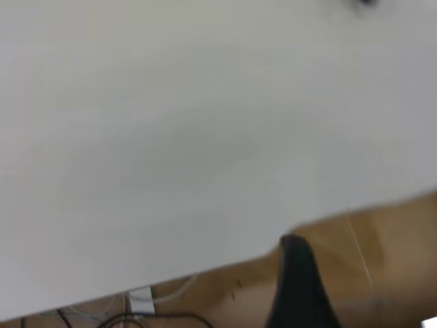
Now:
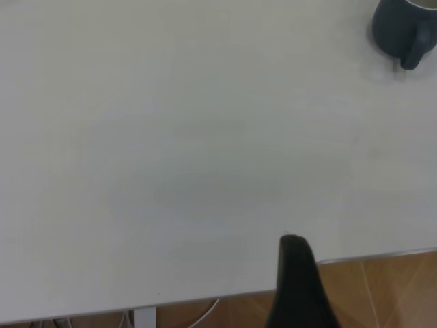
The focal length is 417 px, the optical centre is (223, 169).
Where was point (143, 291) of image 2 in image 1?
[127, 275]
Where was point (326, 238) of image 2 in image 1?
[305, 199]
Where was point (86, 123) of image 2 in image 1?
[41, 106]
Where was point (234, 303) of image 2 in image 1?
hidden
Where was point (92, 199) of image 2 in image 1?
[60, 187]
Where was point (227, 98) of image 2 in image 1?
[189, 62]
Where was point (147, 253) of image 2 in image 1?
[126, 237]
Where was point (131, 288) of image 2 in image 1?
[114, 273]
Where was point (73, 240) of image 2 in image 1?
[46, 232]
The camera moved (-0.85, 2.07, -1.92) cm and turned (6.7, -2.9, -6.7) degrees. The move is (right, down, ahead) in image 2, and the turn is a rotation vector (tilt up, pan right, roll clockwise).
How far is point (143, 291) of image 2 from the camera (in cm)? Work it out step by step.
In image 1: (127, 275)
Lens distortion: small
With the camera's turn undone = (127, 275) rotated by (-6.7, 2.9, 6.7) degrees = (131, 316)
Shift in y = 316 - 291 = 25 px
Pixels from centre = 316 - 169 = 147 px
Depth = (focal length × move down - pixels from centre × move ahead) / shift = (417 × 2.07 - 147 × (-1.92)) / 25 = (863.19 - (-282.24)) / 25 = 1145.43 / 25 = 45.8 cm
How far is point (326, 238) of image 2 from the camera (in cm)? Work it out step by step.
In image 1: (305, 199)
Lens distortion: small
With the camera's turn undone = (305, 199) rotated by (-6.7, 2.9, 6.7) degrees = (322, 260)
Shift in y = 260 - 238 = 22 px
Pixels from centre = 260 - 169 = 91 px
Depth = (focal length × move down - pixels from centre × move ahead) / shift = (417 × 2.07 - 91 × (-1.92)) / 22 = (863.19 - (-174.72)) / 22 = 1037.91 / 22 = 47.2 cm
